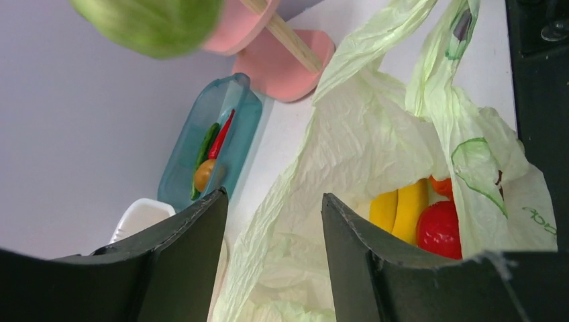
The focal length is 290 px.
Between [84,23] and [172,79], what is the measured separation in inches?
8.83

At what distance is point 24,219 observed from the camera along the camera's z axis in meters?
0.560

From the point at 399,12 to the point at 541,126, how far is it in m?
0.281

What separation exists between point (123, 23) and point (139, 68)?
2.170 feet

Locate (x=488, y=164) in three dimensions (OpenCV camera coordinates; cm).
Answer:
(11.0, 0.0, 15.4)

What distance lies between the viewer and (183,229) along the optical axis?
3.65 inches

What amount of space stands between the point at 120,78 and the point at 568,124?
82.0cm

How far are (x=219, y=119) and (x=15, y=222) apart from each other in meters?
0.506

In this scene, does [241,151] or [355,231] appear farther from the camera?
[241,151]

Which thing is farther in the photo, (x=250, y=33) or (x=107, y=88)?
(x=107, y=88)

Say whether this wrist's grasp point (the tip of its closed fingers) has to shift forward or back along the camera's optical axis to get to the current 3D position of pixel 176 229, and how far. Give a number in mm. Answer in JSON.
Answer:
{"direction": "back", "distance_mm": 57}

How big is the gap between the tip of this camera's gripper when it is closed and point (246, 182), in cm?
51.1

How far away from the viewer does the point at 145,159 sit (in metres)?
0.738

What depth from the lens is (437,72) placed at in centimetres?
16.9

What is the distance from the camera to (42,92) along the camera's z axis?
590 millimetres

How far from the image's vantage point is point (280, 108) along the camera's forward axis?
67.8 cm

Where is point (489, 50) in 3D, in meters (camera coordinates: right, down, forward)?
(0.287, -0.158, 0.398)

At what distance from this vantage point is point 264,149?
659 mm

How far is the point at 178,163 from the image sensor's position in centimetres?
78.8

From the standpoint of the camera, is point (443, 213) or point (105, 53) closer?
point (443, 213)

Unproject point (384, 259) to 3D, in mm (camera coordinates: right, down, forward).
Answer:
(23, 22, 66)

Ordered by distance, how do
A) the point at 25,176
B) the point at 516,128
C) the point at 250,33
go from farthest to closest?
the point at 25,176, the point at 250,33, the point at 516,128

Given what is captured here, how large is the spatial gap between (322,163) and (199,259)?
5.40 inches

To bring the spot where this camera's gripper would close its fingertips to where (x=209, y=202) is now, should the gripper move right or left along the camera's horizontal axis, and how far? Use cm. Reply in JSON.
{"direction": "left", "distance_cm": 2.6}

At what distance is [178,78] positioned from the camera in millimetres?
812

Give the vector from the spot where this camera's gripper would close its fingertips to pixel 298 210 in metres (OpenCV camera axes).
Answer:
(0.018, 0.019, 0.079)

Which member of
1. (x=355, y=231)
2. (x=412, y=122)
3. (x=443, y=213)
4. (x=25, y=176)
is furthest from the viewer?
(x=25, y=176)
